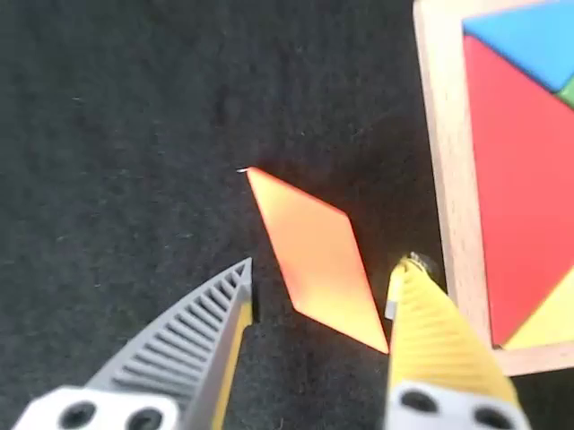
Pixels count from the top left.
What is the distance between the camera and pixel x=28, y=258 (mm)? Leave out the unit.
=> 143
Measure the straight-line distance from pixel x=327, y=203 to pixel x=491, y=60. Use mm. Leave out the unit.
=> 63
What's the distance to pixel x=130, y=171 from the camera position (mm)? Leave out the unit.
=> 135
Does pixel x=421, y=388 or pixel x=491, y=60 sit farther from the camera?
=> pixel x=491, y=60
Please tell me the depth of pixel x=327, y=203 as seen from the camera. Use mm. Leave out the unit.
=> 131
Say the depth of pixel x=524, y=230. Use mm. Leave out the unit.
=> 126
Estimate the camera's range to pixel x=485, y=34. Use mm. Leave out the unit.
=> 118
Checking: how far is pixel x=28, y=258 from pixel x=421, y=388 (mm)? Leave out the unit.
=> 133
